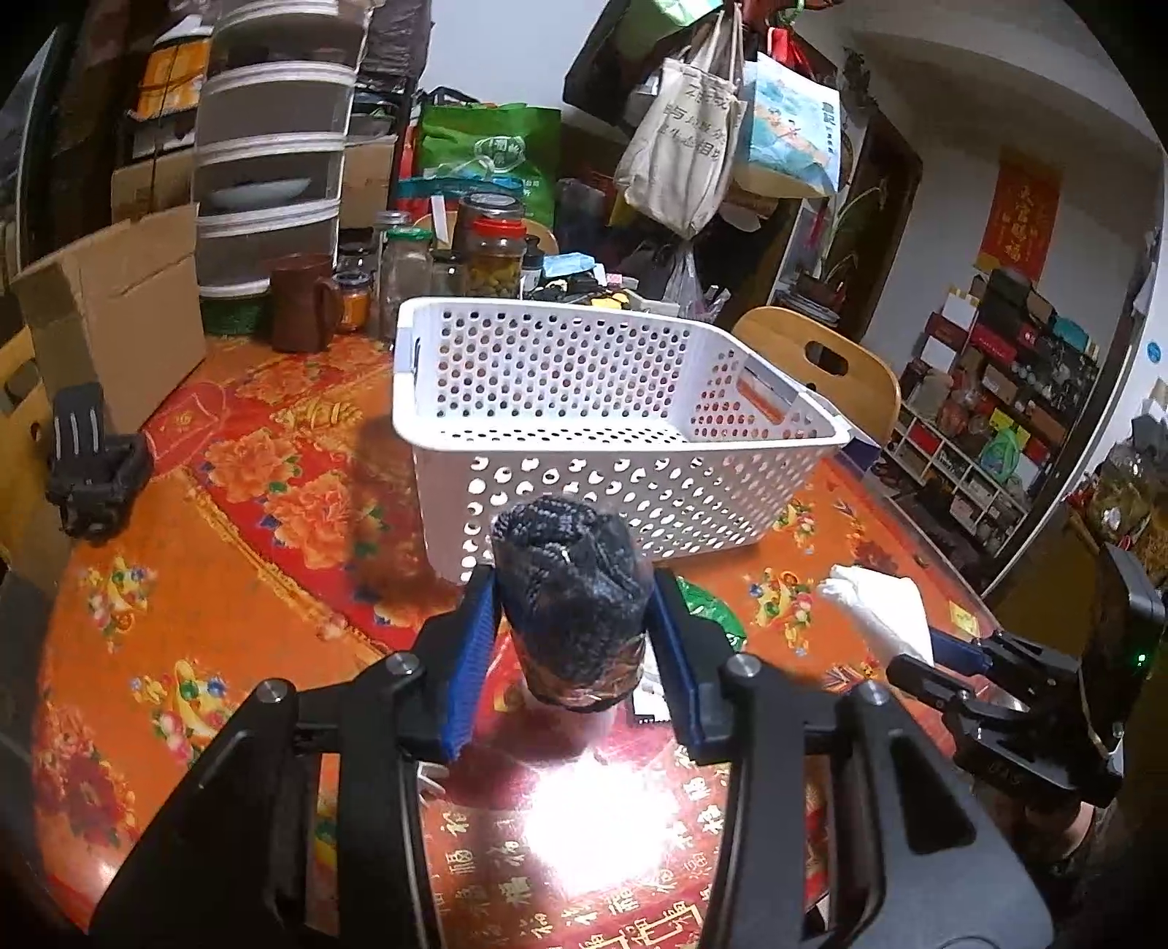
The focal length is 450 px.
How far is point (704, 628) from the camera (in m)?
0.089
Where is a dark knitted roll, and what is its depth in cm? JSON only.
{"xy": [574, 578], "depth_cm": 10.4}
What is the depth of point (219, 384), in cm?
38.5
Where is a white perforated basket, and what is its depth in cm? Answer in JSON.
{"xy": [655, 420], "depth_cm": 47.3}
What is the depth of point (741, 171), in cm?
77.2
